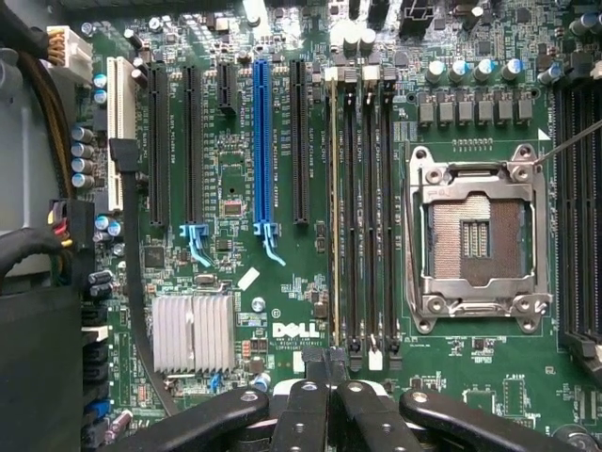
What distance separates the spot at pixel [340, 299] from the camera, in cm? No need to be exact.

The camera is 20 cm from the spot at pixel [340, 299].

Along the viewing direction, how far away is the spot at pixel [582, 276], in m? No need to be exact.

It's about 0.20 m away.

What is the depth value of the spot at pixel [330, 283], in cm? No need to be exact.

The camera is 20 cm from the spot at pixel [330, 283].

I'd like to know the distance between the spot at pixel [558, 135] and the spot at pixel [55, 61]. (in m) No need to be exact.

That's roughly 0.27 m.

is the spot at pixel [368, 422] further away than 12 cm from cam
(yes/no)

no

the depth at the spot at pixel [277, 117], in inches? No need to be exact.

It's 8 in away.

